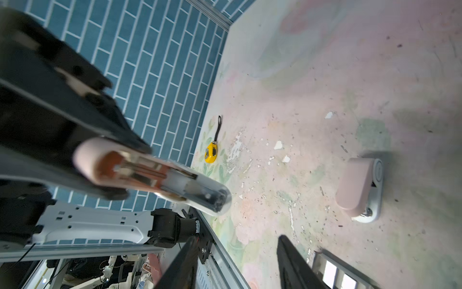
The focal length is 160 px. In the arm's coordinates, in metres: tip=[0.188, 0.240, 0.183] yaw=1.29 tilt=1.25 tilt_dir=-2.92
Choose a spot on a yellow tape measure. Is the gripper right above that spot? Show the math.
Yellow tape measure: at (212, 147)
Going straight down, the gripper lands at: (361, 246)
Error right in the picture ≈ -0.325 m
Error up in the picture ≈ 0.268 m
Picture right, in the arm's axes = (cos(yaw), sin(yaw)) = (cos(1.29), sin(1.29)) = (0.277, 0.961)
Picture up, in the arm's axes = (-sin(yaw), cos(yaw)) = (-0.961, 0.277)
Move = error right × picture right + error up × picture up = -0.325 × (0.277, 0.961) + 0.268 × (-0.961, 0.277) = (-0.348, -0.238) m
Goal = tip + move = (0.188, 0.240) + (-0.348, -0.238) = (-0.160, 0.002) m
Distance to move = √((-0.348)² + (-0.238)²) = 0.422 m
Lined up (within 0.02 m)? 0.422 ≥ 0.02, so no
